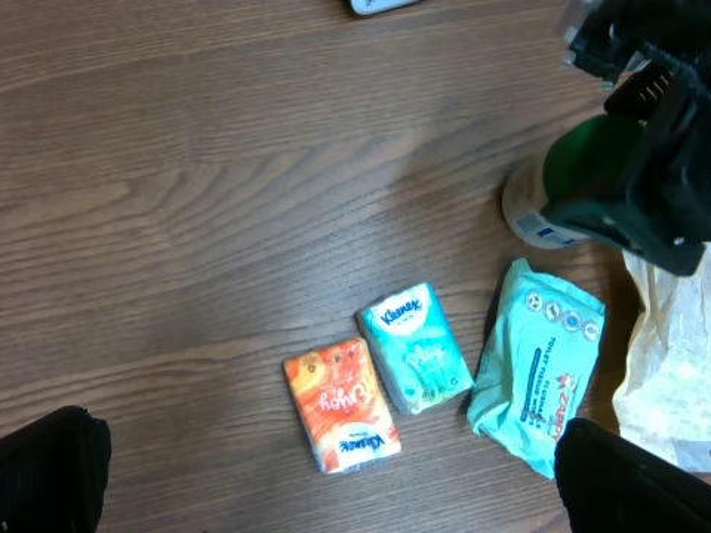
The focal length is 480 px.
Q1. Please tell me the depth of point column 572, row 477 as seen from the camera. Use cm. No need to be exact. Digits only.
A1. 9

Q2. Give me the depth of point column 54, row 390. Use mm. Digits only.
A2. 296

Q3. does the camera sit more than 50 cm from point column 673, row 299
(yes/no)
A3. no

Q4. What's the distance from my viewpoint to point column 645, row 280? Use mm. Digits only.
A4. 326

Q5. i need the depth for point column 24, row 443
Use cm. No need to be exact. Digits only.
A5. 7

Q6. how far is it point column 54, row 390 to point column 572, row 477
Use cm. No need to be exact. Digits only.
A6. 31

